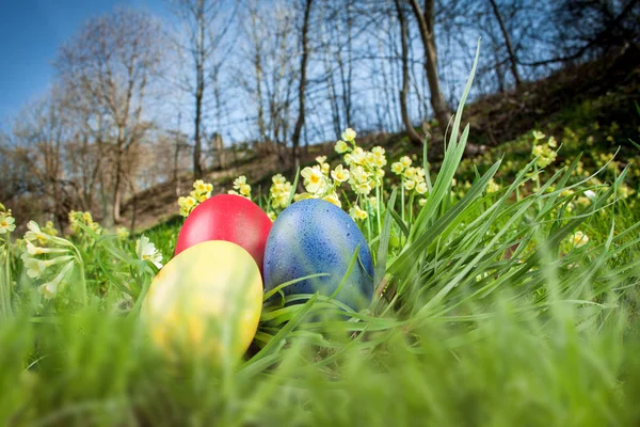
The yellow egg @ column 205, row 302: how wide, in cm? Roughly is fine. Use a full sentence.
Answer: The yellow egg @ column 205, row 302 has a width of 4 centimeters.
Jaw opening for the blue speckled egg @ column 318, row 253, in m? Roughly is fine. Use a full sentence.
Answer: A gripper closing on the blue speckled egg @ column 318, row 253 needs an opening of about 0.04 meters.
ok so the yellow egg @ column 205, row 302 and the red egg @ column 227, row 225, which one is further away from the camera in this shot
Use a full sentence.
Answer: Checking the yellow egg @ column 205, row 302 against the red egg @ column 227, row 225, the farther from the camera turns out to be the red egg.
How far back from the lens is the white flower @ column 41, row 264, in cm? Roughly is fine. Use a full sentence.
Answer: The white flower @ column 41, row 264 lies at roughly 20 centimeters from the camera.
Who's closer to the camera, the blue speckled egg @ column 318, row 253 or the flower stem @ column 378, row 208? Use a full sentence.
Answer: Looking at the blue speckled egg @ column 318, row 253 and the flower stem @ column 378, row 208, the camera sits closer to the blue speckled egg.
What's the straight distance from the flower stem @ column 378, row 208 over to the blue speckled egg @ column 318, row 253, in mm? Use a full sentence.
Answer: The distance from the flower stem @ column 378, row 208 to the blue speckled egg @ column 318, row 253 is 103 millimeters.
